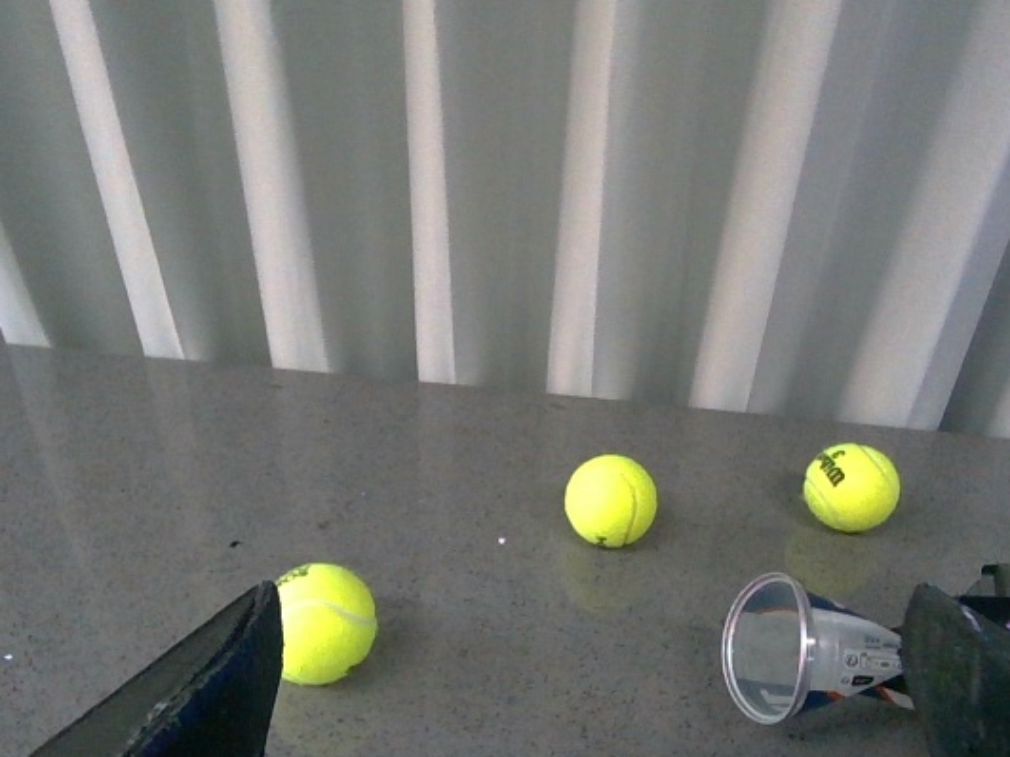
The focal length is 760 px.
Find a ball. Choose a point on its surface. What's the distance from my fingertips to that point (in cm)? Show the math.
Where the fingertips would meet: at (582, 616), depth ≈ 10.2 cm
Ball: at (613, 491), depth ≈ 52.9 cm
Forward = object depth - fingertip depth = 52.9 - 10.2 = 42.7 cm
Right of the fingertips ≈ 5.9 cm
Down from the fingertips ≈ 0.3 cm
Total distance = sqrt(forward^2 + right^2 + down^2) = sqrt(42.7^2 + 5.9^2 + 0.3^2) = 43.1 cm
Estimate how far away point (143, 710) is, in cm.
7.4
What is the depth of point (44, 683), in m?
0.421
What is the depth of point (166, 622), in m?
0.466
